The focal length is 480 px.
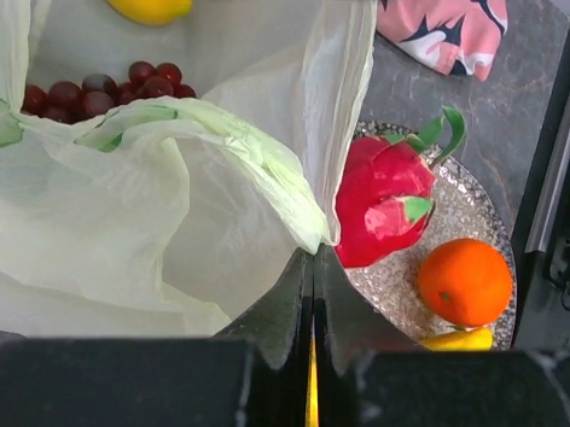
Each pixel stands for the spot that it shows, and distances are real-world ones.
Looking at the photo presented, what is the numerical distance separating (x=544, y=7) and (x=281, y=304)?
2.152 ft

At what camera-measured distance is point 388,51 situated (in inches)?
18.78

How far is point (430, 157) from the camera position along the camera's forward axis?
1.459ft

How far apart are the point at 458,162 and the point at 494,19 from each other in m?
0.172

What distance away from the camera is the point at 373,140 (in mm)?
345

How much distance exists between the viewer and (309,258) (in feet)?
0.438

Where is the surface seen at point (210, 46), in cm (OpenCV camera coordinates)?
(-5.9, -13.4, 37.9)

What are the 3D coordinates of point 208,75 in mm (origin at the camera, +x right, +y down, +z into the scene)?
(-62, -112, 385)

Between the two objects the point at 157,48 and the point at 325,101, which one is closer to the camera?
the point at 325,101

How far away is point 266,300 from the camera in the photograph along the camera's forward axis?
100mm

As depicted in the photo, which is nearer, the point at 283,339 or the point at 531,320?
the point at 283,339

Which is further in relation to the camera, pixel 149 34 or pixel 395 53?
pixel 395 53

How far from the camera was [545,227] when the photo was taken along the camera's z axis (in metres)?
0.498

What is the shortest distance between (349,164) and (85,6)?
0.250 meters

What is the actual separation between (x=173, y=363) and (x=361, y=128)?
0.409 meters

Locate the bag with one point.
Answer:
(108, 218)

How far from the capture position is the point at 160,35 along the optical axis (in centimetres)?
39.9

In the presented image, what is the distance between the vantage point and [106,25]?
38.6 centimetres
